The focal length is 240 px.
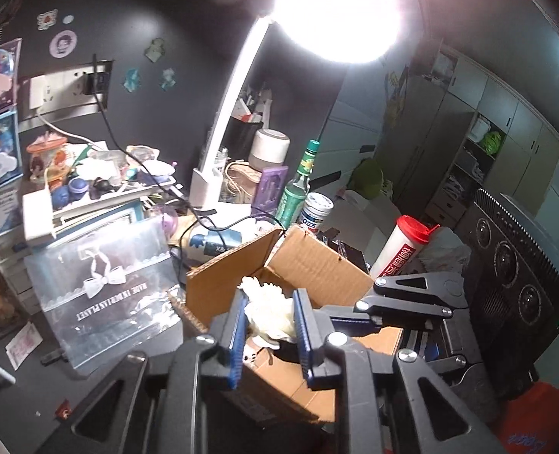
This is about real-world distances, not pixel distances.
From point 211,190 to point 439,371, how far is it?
436 millimetres

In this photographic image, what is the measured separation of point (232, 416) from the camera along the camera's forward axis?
22.7 centimetres

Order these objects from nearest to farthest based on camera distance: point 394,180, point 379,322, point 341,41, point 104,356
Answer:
point 379,322
point 104,356
point 341,41
point 394,180

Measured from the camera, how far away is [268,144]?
1.757 feet

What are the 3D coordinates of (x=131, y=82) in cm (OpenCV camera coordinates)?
(-27.5, -27.7, 31.2)

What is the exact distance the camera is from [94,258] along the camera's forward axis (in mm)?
239

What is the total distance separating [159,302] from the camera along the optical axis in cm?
31.1

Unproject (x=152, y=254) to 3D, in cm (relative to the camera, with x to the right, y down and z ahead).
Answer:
(-19.2, 4.1, 31.6)

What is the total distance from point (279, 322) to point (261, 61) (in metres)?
0.61

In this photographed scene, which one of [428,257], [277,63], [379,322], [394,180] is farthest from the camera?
[394,180]

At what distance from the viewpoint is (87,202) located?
0.23 metres

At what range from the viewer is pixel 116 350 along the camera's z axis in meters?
0.23

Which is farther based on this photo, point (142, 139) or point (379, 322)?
point (142, 139)

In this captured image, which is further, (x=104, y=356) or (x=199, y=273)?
(x=104, y=356)

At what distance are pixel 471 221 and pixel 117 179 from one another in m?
3.05

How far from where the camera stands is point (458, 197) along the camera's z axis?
7.008ft

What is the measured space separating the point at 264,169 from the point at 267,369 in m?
0.42

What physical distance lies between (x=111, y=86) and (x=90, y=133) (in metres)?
0.10

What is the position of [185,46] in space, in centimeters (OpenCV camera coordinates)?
(-18.8, -37.7, 34.7)

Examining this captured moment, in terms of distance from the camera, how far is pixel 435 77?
1792 mm

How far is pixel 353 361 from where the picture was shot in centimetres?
6.4

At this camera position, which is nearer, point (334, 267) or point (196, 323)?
point (196, 323)

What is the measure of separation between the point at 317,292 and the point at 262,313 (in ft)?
0.61
